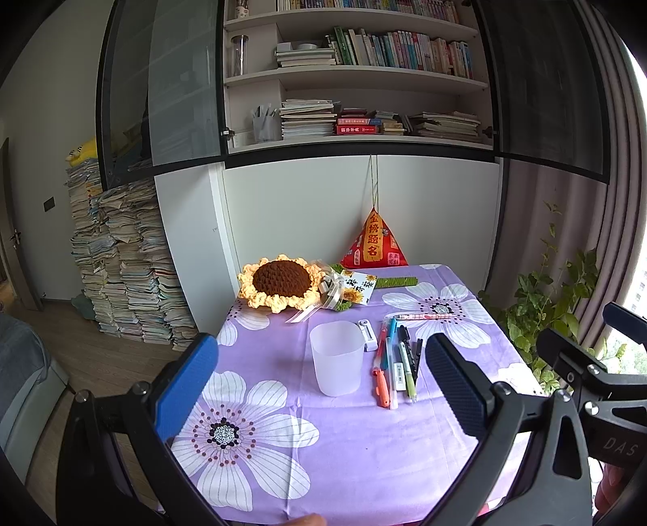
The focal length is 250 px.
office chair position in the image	not visible
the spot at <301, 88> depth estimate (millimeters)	864
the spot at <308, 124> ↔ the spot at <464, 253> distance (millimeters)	785
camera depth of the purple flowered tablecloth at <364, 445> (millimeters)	257
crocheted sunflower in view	yes
